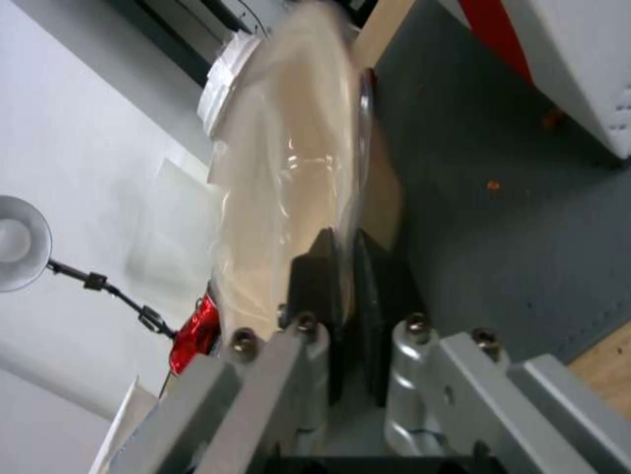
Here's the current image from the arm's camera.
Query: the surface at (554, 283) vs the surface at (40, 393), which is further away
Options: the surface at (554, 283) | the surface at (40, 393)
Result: the surface at (40, 393)
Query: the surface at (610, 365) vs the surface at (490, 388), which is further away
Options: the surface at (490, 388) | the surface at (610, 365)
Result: the surface at (610, 365)
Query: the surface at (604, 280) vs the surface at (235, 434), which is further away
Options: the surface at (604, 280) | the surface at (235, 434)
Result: the surface at (604, 280)
